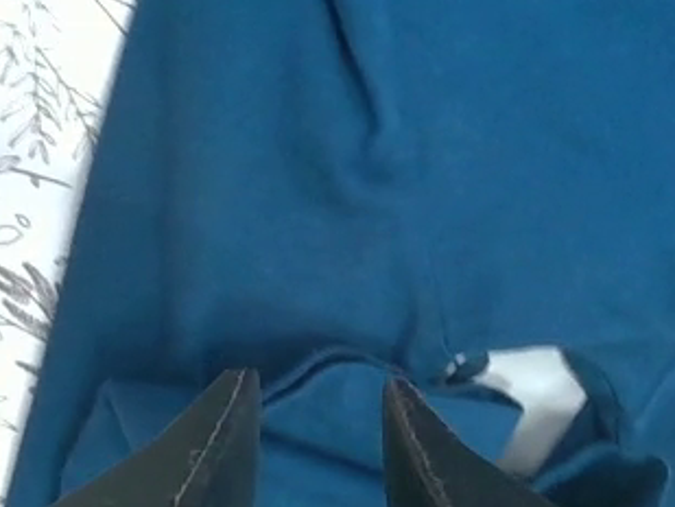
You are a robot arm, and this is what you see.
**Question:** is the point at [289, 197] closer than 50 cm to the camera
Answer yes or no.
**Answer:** Yes.

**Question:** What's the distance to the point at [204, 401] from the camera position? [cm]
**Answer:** About 12.7 cm.

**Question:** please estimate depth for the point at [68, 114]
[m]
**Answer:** The depth is 0.219 m.

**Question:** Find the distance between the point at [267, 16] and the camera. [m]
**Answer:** Looks like 0.228 m.

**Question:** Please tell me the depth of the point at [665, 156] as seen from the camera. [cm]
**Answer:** That's 26.7 cm.

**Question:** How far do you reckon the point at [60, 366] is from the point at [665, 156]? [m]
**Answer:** About 0.190 m, straight-line.

